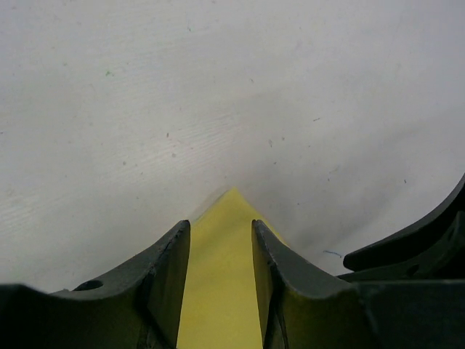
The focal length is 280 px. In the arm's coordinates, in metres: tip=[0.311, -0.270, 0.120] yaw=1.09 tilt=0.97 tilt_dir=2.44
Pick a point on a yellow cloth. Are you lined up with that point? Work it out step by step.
Yellow cloth: at (220, 310)
Where the gripper would land if lowered vertically: (188, 215)
Offset right in the image ≈ 0.027 m
Offset up in the image ≈ -0.080 m
Image right, in the arm's axes = (cos(yaw), sin(yaw)) = (cos(1.09), sin(1.09)) = (0.462, 0.887)
Image up, in the arm's axes = (-sin(yaw), cos(yaw)) = (-0.887, 0.462)
Move = offset right · image right + offset up · image up = 0.027 · (0.462, 0.887) + (-0.080) · (-0.887, 0.462) = (0.083, -0.013) m
Target = tip + move = (0.311, -0.270) + (0.083, -0.013) = (0.394, -0.283) m
Distance to move = √(0.083² + (-0.013)²) = 0.084 m
Lined up (within 0.02 m)? 0.084 ≥ 0.02, so no
